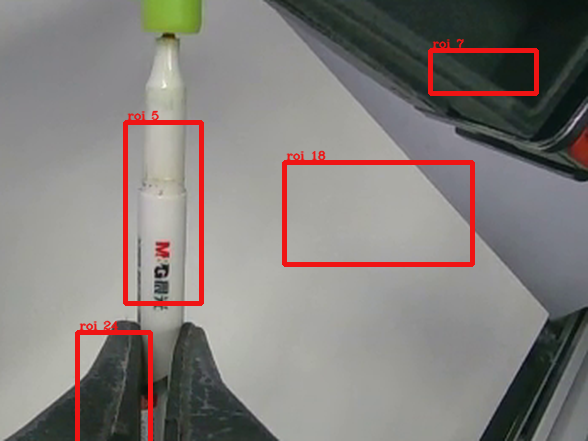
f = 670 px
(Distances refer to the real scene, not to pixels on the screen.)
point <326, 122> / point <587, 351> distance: 29.7cm
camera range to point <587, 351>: 59.9cm
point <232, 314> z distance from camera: 41.4cm
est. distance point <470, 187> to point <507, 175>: 3.5cm
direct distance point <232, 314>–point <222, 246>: 4.8cm
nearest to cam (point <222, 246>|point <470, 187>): Point <222, 246>
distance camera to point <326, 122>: 55.5cm
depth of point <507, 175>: 60.5cm
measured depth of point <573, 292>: 63.1cm
